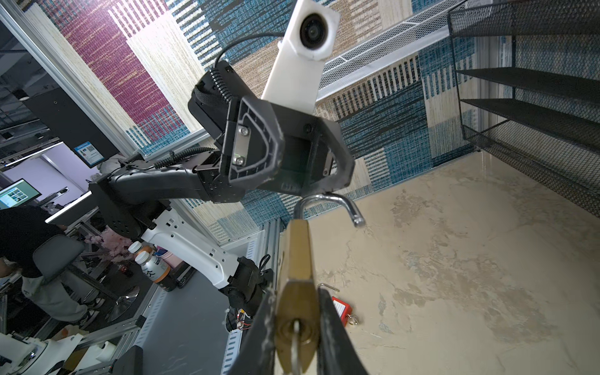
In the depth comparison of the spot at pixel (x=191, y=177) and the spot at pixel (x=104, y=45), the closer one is the spot at pixel (x=191, y=177).
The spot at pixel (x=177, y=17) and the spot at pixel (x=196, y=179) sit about 18.3 inches from each other.
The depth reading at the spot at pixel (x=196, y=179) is 11.0 inches.
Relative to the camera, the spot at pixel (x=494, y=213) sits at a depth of 18.6 inches.
